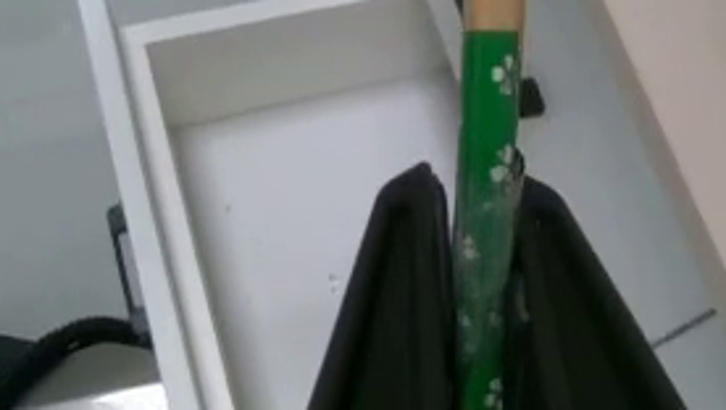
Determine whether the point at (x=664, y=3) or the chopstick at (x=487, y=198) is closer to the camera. Comparing the point at (x=664, y=3) and the chopstick at (x=487, y=198), the smaller distance from the camera belongs to the chopstick at (x=487, y=198).
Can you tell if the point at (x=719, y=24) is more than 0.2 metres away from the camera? Yes.
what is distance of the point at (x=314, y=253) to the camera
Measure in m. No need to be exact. The estimated depth of the point at (x=314, y=253) from the camera is 0.72 metres.
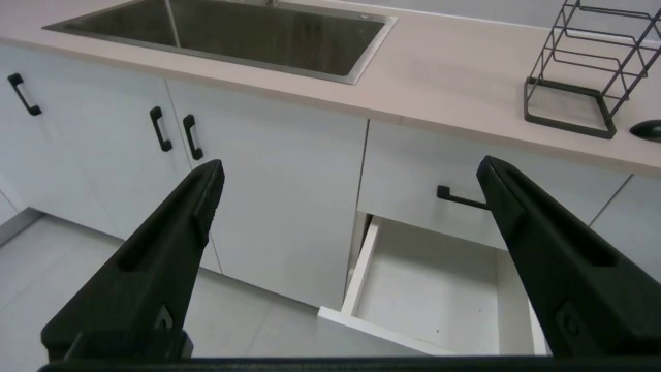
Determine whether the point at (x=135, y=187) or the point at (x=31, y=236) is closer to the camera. Comparing the point at (x=135, y=187) and the point at (x=31, y=236), the smaller distance from the camera belongs to the point at (x=135, y=187).
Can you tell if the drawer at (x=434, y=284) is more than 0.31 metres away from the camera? Yes.
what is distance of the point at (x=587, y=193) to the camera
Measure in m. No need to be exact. The estimated depth of the point at (x=587, y=193) from the camera is 0.51 metres.
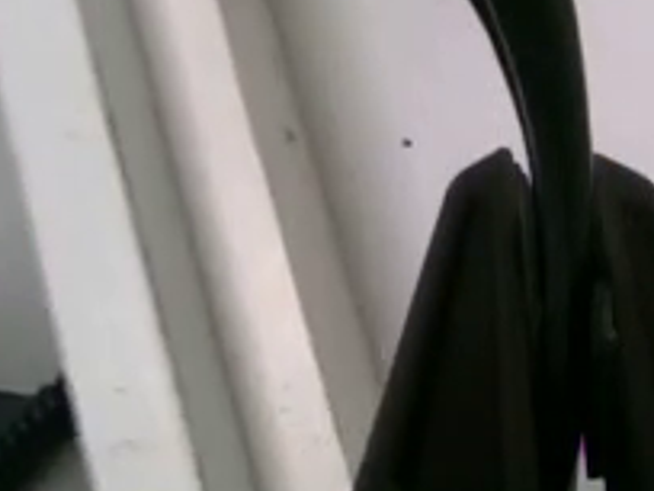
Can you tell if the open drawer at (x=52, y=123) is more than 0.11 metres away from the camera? Yes.
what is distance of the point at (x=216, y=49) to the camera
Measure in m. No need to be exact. The estimated depth of the point at (x=216, y=49) from the camera is 0.23 metres.
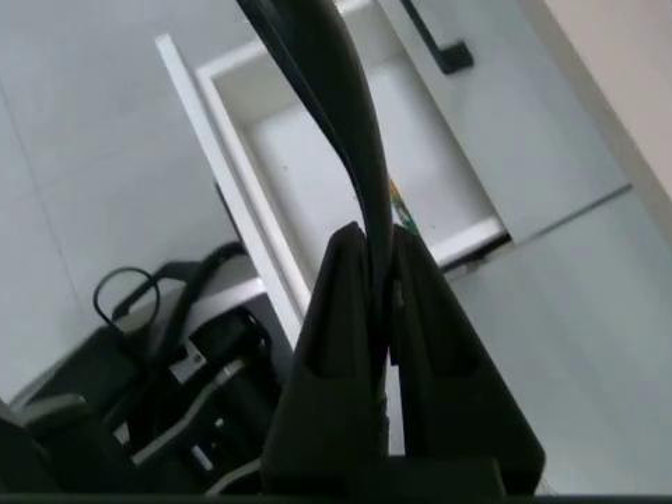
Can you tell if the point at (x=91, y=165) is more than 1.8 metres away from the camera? No.
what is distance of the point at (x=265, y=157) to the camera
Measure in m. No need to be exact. The estimated depth of the point at (x=265, y=157) from the camera is 0.65 metres.
